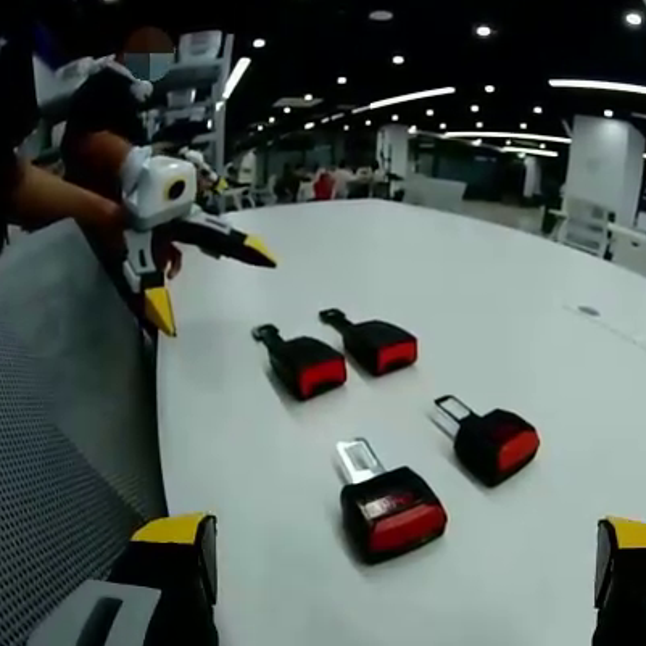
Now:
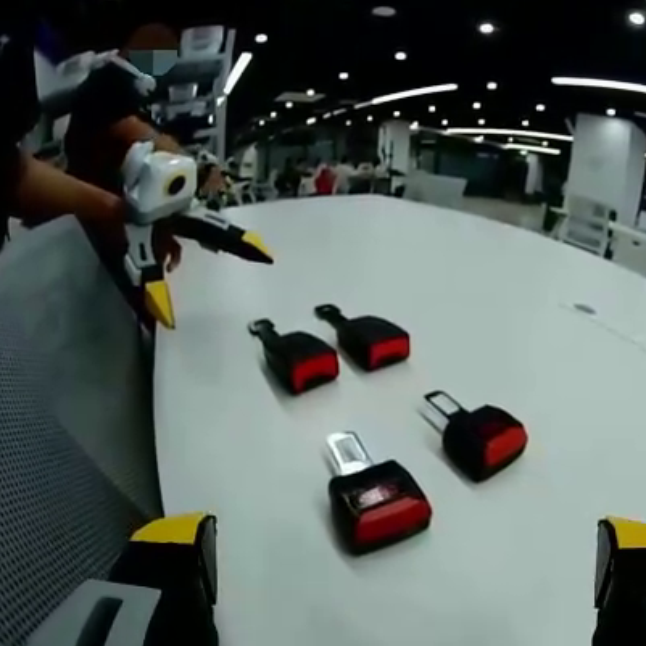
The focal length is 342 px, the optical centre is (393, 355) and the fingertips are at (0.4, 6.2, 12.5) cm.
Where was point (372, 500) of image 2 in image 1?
[386, 508]
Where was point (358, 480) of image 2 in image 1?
[371, 488]
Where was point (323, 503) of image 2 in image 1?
[335, 512]
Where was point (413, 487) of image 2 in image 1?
[428, 493]
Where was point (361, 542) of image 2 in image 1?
[375, 551]
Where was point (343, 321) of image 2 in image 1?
[349, 325]
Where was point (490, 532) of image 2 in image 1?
[504, 537]
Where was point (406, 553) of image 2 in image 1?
[421, 561]
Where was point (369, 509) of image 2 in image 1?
[384, 518]
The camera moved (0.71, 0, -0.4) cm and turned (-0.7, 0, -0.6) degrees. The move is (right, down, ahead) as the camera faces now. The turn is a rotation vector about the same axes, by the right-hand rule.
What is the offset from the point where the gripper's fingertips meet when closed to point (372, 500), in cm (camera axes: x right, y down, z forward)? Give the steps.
Same point in image 1: (386, 508)
Lens distortion: too large to triangulate
Depth ≈ 17.7 cm
Right of the camera ≈ -1.1 cm
Down from the camera ≈ 8.1 cm
Offset = (right, down, depth) − fingertips = (-1.1, 8.1, 17.7) − (0.4, 6.2, 12.5) = (-1.5, 1.9, 5.2) cm
Between the fingers? no
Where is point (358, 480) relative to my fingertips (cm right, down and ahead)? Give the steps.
Same point in image 1: (371, 488)
Lens distortion: small
Corrected for the turn = (371, 488) rotated by (0.7, 0, 0.6) degrees = (370, 483)
Disparity in x = 370 − 358 = 12 px
Pixels from centre = 370 − 393 = -23 px
Depth = (focal length × move right − pixels from centre × move ahead) ÷ disparity = (342 × 0.71 − (-23) × (-0.4)) ÷ 12 = (242.82 − 9.2) ÷ 12 = 233.62 ÷ 12 = 19.5 cm
Right of the camera ≈ -2.1 cm
Down from the camera ≈ 7.6 cm
Offset = (right, down, depth) − fingertips = (-2.1, 7.6, 19.5) − (0.4, 6.2, 12.5) = (-2.5, 1.4, 7.0) cm
Between the fingers? no
